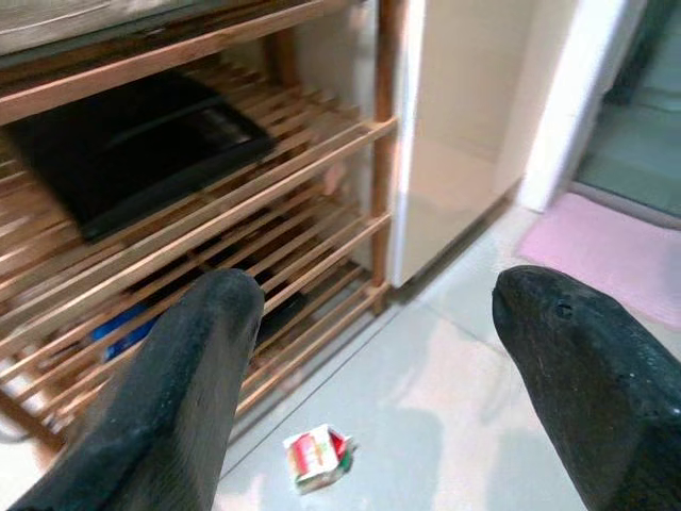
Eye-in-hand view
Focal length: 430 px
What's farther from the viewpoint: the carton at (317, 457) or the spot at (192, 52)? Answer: The carton at (317, 457)
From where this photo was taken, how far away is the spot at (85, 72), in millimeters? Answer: 325 millimeters
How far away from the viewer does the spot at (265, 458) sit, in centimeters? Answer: 74.7 centimeters
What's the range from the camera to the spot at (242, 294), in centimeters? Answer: 9.0 centimeters
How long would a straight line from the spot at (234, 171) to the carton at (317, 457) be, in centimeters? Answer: 46.5 centimeters
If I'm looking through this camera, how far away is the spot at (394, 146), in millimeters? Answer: 682 millimeters
